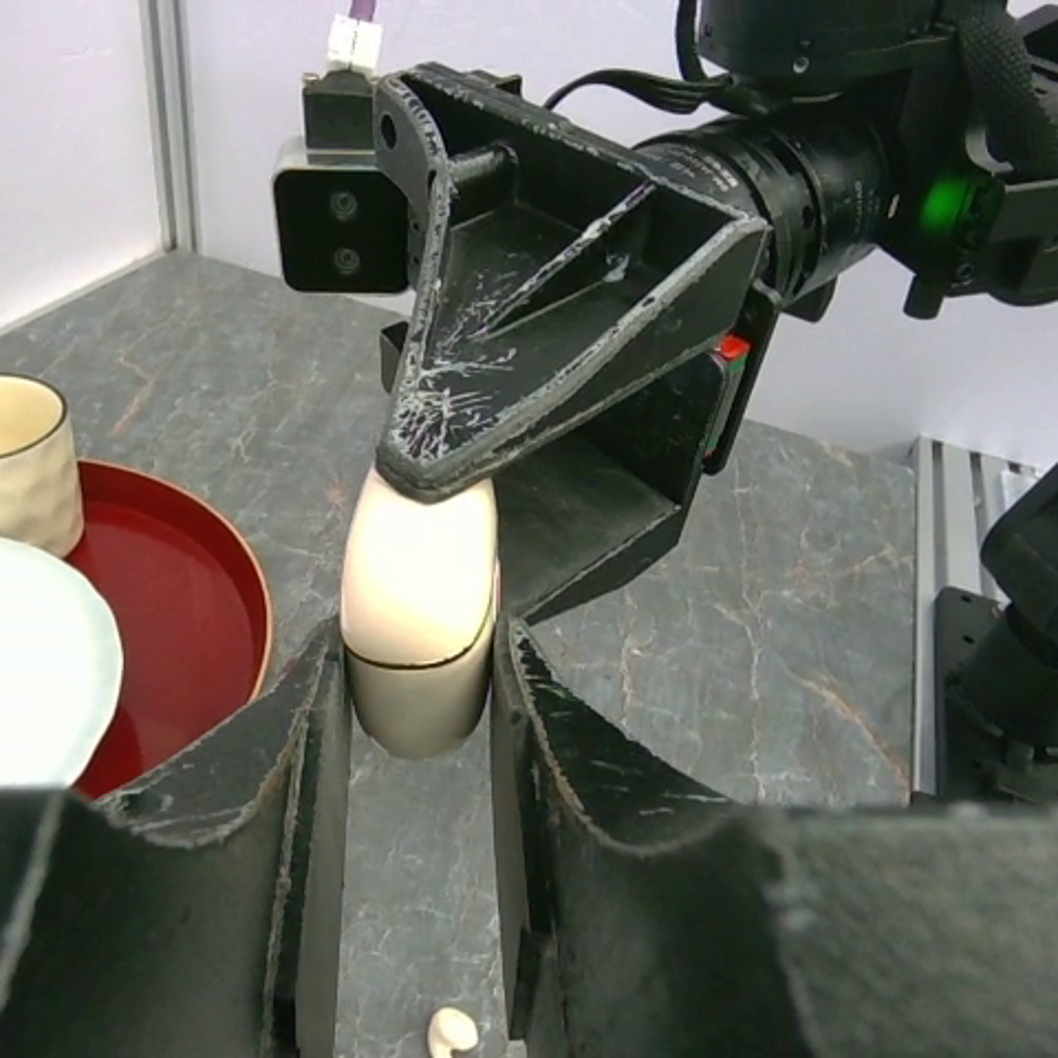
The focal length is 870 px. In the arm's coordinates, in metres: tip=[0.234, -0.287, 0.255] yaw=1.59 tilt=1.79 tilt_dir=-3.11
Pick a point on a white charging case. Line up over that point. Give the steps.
White charging case: at (419, 583)
Where the gripper would land: (426, 641)
Error right in the image ≈ -0.002 m
Error up in the image ≈ -0.015 m (measured in the arm's xy plane; from this camera angle, the point appears above the landing spot)
Image right, in the arm's axes = (cos(yaw), sin(yaw)) = (cos(1.59), sin(1.59)) = (-0.019, 1.000)
Image up, in the arm's axes = (-sin(yaw), cos(yaw)) = (-1.000, -0.019)
Move = error right × image right + error up × image up = -0.002 × (-0.019, 1.000) + (-0.015) × (-1.000, -0.019) = (0.015, -0.002) m
Goal = tip + move = (0.234, -0.287) + (0.015, -0.002) = (0.249, -0.289) m
Distance to move = √(0.015² + (-0.002)²) = 0.015 m
Lined up before the move (within 0.02 m)? 0.015 < 0.02, so yes
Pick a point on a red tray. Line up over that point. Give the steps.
Red tray: at (181, 583)
Where the gripper would land: (426, 641)
Error right in the image ≈ -0.129 m
Error up in the image ≈ 0.266 m
Image right, in the arm's axes = (cos(yaw), sin(yaw)) = (cos(1.59), sin(1.59)) = (-0.019, 1.000)
Image up, in the arm's axes = (-sin(yaw), cos(yaw)) = (-1.000, -0.019)
Move = error right × image right + error up × image up = -0.129 × (-0.019, 1.000) + 0.266 × (-1.000, -0.019) = (-0.264, -0.134) m
Goal = tip + move = (0.234, -0.287) + (-0.264, -0.134) = (-0.030, -0.421) m
Distance to move = √((-0.264)² + (-0.134)²) = 0.296 m
Lined up before the move (within 0.02 m)? 0.296 ≥ 0.02, so no
